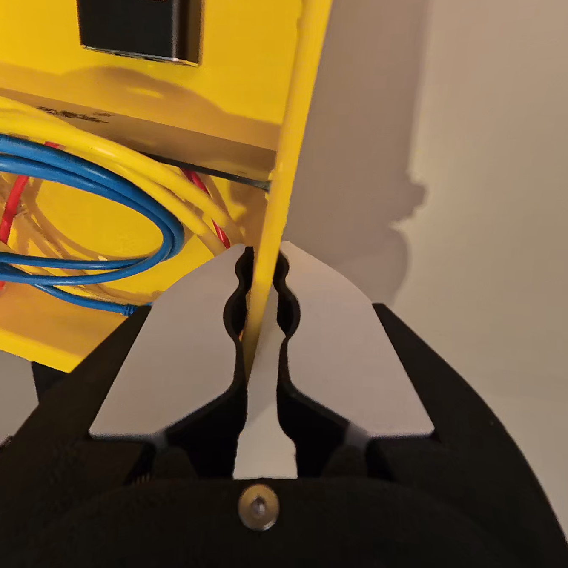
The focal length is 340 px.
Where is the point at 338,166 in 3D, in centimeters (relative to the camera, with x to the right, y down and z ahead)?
(2.7, -6.0, 17.3)

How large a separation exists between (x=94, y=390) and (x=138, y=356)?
11 millimetres

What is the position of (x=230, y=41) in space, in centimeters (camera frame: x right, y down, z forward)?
(-2.4, -11.1, 15.0)

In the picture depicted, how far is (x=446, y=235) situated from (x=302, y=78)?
129 millimetres

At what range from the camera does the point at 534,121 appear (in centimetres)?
15.1

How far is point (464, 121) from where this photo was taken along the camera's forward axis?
15.5 cm

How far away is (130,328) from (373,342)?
61 millimetres

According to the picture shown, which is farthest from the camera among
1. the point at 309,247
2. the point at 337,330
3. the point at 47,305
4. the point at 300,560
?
the point at 47,305

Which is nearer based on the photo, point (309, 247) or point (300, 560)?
point (300, 560)

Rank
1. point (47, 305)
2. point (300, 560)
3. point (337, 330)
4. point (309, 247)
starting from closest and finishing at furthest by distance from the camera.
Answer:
1. point (300, 560)
2. point (337, 330)
3. point (309, 247)
4. point (47, 305)

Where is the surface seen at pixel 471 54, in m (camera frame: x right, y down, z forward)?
(0.078, -0.097, 0.144)

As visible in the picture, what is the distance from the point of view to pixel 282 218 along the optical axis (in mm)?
97

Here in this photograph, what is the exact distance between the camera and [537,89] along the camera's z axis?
0.478 ft

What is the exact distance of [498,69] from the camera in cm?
14.5

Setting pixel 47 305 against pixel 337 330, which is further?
pixel 47 305

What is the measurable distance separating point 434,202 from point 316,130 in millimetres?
68

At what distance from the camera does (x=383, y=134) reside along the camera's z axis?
163mm

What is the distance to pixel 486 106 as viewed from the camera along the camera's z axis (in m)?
0.151

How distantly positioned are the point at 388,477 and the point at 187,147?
12.6 cm

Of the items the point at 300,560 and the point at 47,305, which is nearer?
the point at 300,560

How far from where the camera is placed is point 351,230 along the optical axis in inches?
7.37

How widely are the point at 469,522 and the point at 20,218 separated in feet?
0.848

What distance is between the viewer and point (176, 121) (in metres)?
0.168
